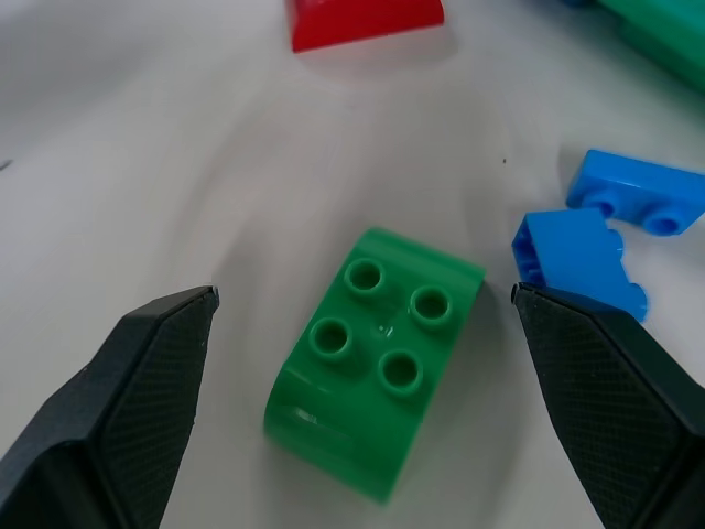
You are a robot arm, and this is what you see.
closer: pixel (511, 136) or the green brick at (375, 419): the green brick at (375, 419)
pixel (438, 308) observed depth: 98 millimetres
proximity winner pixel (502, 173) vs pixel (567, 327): pixel (567, 327)
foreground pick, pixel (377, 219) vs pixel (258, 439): pixel (258, 439)
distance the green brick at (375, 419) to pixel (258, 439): 28 millimetres
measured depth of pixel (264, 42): 175 millimetres
